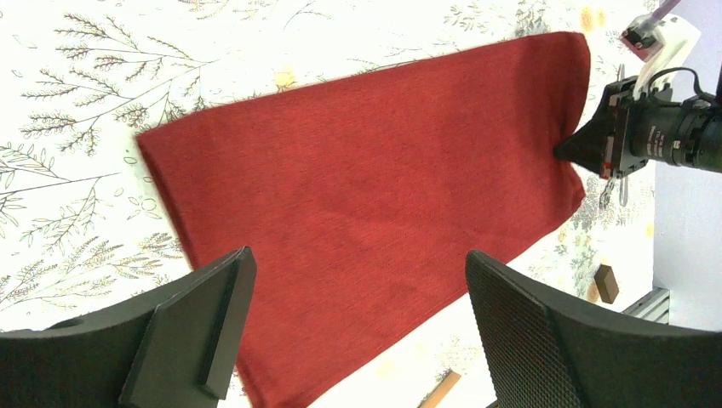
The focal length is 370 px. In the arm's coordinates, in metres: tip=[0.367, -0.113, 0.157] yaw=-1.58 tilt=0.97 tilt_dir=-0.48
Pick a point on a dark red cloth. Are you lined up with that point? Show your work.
Dark red cloth: at (382, 170)
Going straight down, the gripper lands at: (252, 225)
Gap right in the image ≈ 0.116 m
Gap up in the image ≈ 0.043 m
Image right, in the arm's axes = (cos(yaw), sin(yaw)) = (cos(-1.58), sin(-1.58)) = (-0.009, -1.000)
Image up, in the arm's axes = (-sin(yaw), cos(yaw)) = (1.000, -0.009)
Move = gap right × image right + gap up × image up = 0.116 × (-0.009, -1.000) + 0.043 × (1.000, -0.009) = (0.042, -0.116) m
New position = tip + move = (0.367, -0.113) + (0.042, -0.116) = (0.409, -0.229) m
Distance to move = √(0.042² + (-0.116)²) = 0.123 m
Lined up (within 0.02 m)? 0.123 ≥ 0.02, so no
